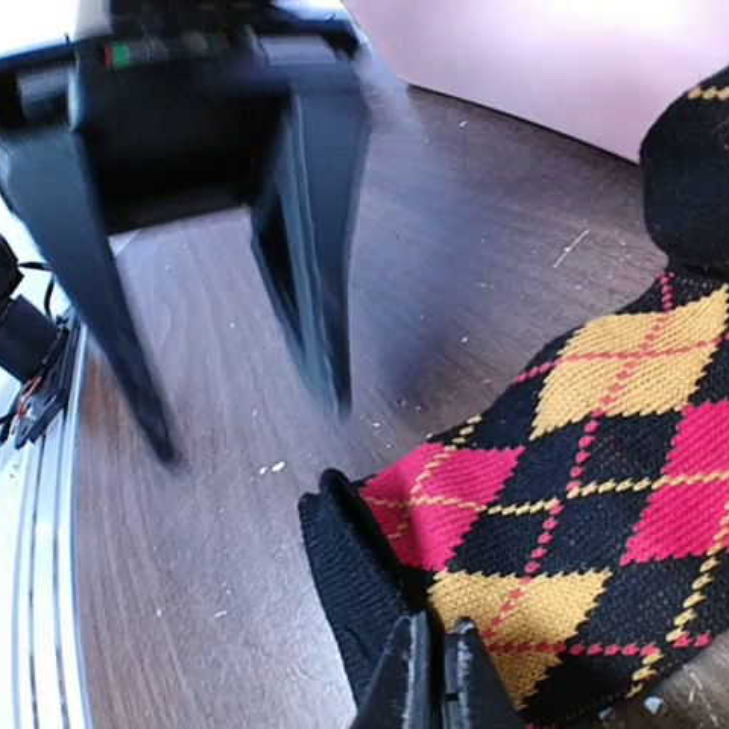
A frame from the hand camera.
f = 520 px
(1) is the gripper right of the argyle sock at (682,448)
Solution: No
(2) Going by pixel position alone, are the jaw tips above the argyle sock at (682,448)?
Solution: No
